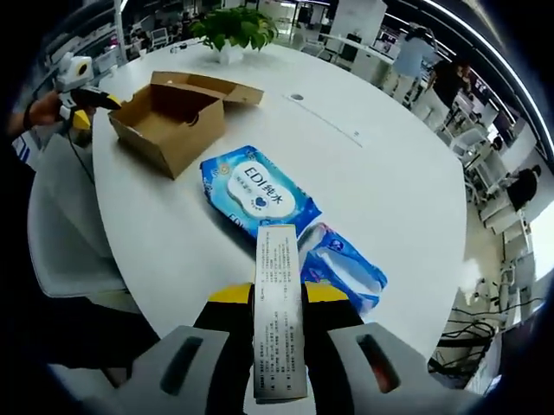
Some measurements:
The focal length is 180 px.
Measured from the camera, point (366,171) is 36.6 centimeters away.
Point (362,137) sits 42.7 centimeters from the camera.
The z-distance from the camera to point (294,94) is 49.3 centimeters.
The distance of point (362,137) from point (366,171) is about 12.5 centimeters.
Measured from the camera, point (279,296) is 9.2 centimeters away.
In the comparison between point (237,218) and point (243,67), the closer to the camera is point (237,218).
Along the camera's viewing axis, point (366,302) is 18.3 centimeters out.
